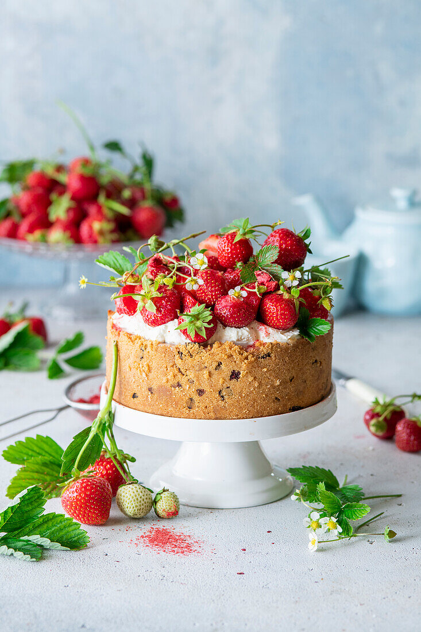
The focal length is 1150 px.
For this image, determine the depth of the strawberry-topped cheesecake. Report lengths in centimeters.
Approx. 85.2cm.
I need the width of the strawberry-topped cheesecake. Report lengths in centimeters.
Approx. 16.7cm.
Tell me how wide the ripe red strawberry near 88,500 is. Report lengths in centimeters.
Approx. 3.6cm.
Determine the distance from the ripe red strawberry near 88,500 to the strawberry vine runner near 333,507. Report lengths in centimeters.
Approx. 18.6cm.
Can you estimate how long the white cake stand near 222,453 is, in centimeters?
Approx. 17.5cm.
